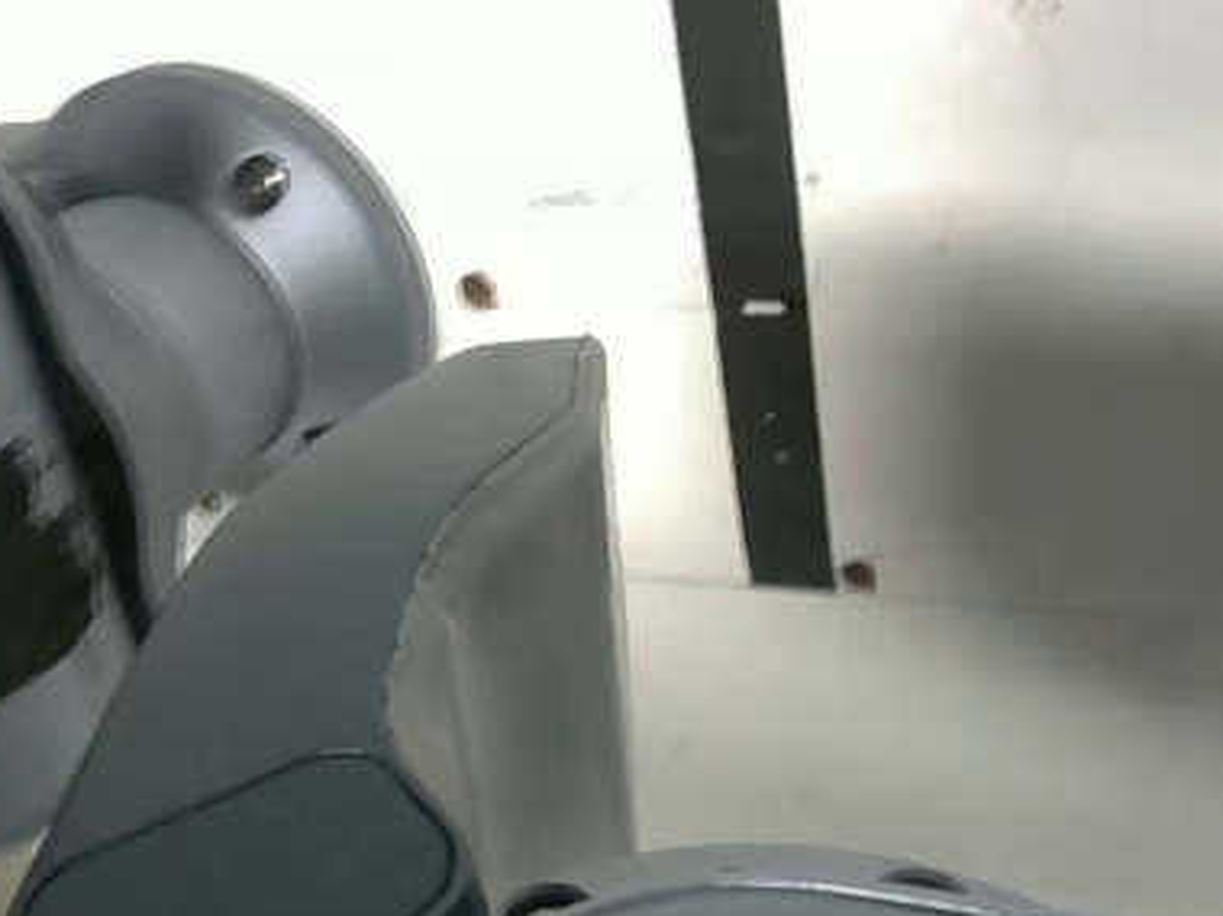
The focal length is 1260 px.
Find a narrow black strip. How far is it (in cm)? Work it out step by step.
Pixel: (747, 224)
Opposite edges: (705, 235), (798, 225)
Size in pixels = √((798 - 705)² + (235 - 225)²) = 94 px
Real size ≈ 1.8 cm
Depth = focal length · real size / size in pixels = 1260 · 1.8 / 94 = 24.1 cm
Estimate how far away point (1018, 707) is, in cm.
27.9
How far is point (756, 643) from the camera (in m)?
0.296
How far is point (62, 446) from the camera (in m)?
0.205
